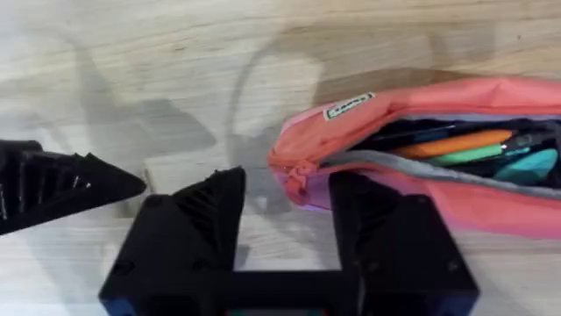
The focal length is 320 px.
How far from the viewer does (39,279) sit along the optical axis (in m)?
0.330

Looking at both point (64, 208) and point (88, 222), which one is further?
point (88, 222)

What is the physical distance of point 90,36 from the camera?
0.905ft

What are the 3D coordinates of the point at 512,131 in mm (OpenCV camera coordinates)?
(149, -15, 209)

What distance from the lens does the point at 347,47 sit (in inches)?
9.89

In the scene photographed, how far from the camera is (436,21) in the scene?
0.240 m

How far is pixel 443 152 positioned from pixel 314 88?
0.354 feet

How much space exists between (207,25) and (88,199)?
0.547ft

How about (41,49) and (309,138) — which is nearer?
(309,138)

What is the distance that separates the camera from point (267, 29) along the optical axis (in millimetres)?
256

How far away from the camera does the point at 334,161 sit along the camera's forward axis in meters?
0.203

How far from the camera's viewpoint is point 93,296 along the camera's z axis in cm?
32.5

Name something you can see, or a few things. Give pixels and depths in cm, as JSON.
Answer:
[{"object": "orange-barrelled pen", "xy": [451, 142], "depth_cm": 21.2}]

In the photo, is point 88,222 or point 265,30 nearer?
point 265,30

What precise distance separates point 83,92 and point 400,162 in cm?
27.4

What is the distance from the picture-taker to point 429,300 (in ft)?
0.329

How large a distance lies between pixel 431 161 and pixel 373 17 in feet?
0.383

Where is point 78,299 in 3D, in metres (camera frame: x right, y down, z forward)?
(-0.212, 0.150, 0.329)
